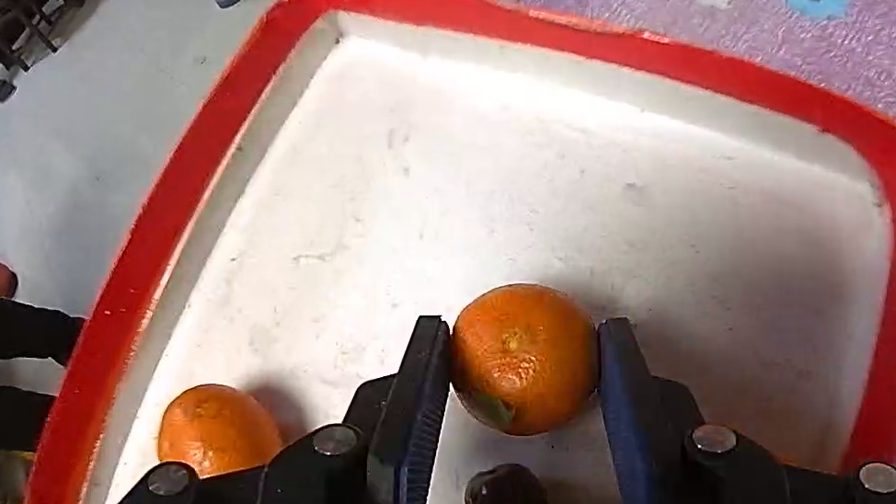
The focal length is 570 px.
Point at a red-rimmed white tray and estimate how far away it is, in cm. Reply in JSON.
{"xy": [394, 154], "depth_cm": 17.1}
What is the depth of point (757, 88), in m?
0.13
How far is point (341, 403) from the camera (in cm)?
14.0
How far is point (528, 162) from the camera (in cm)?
16.0
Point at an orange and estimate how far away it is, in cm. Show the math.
Location: (522, 341)
Opposite edges: (525, 284), (525, 434)
Size in the image = 434 − 284 = 150 px
Physical size ≈ 3.2 cm
Depth = focal length × physical size ÷ size in the image = 570 × 3.2 ÷ 150 = 12.2 cm
